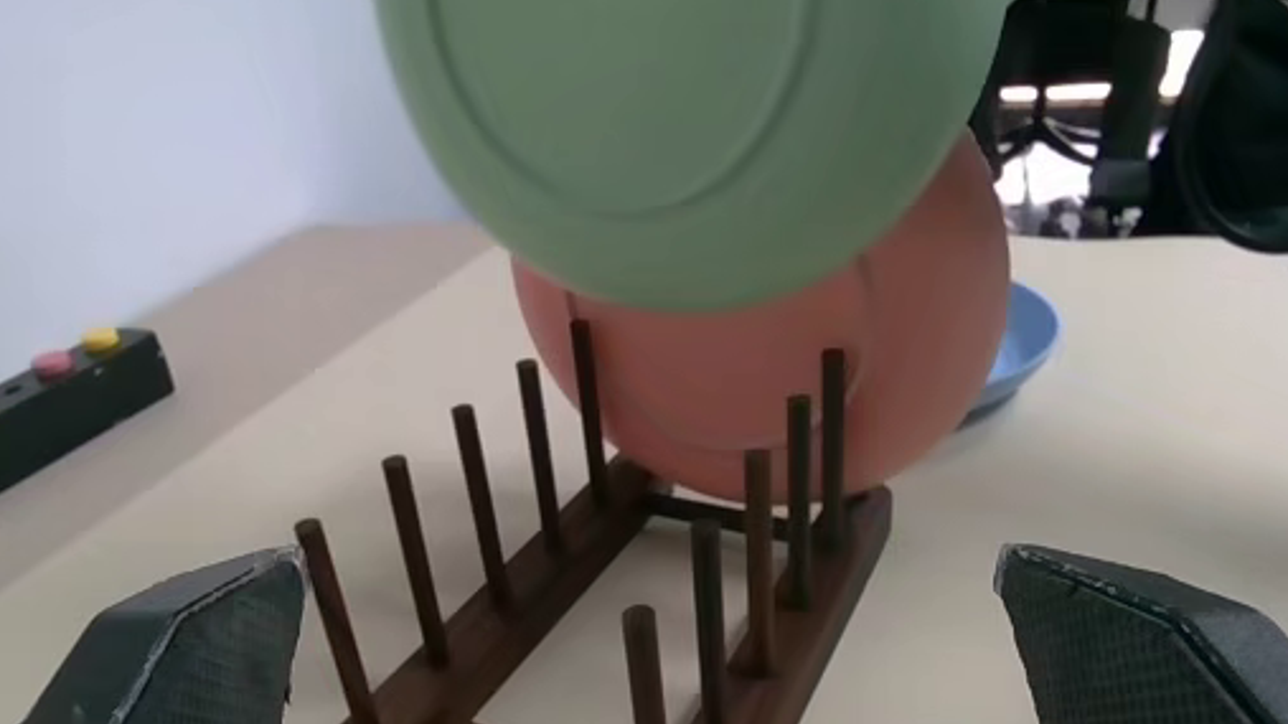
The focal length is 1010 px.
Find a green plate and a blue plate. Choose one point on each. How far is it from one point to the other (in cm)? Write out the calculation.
Green plate: pixel (725, 85), depth ≈ 23.8 cm
Blue plate: pixel (1035, 326), depth ≈ 48.8 cm
Gap across the image ≈ 19.4 cm
Depth gap = 48.8 − 23.8 = 25.0 cm
Total distance = √(gap across the image² + depth gap²) = √(19.4² + 25.0²) = 31.6 cm
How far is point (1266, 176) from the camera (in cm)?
90.0
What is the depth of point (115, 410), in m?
0.587
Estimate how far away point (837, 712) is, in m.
0.315
